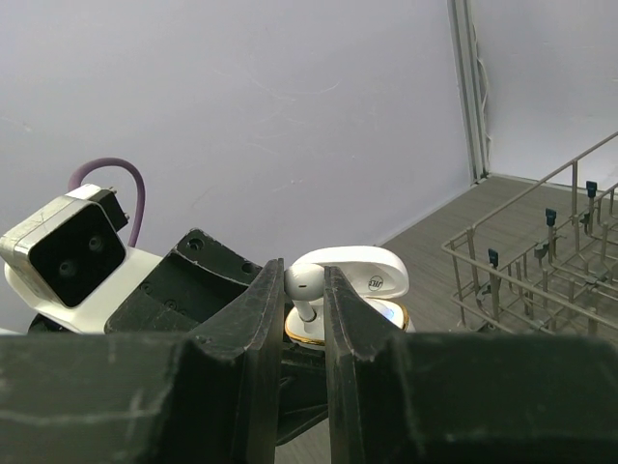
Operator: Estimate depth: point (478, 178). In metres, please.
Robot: 0.870 metres
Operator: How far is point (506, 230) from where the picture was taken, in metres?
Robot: 0.634 metres
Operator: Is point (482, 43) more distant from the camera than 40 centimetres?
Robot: yes
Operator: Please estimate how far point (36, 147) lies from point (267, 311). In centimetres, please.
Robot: 55.0 centimetres
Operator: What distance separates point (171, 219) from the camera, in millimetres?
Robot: 603 millimetres
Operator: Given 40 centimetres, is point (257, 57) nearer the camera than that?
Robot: no
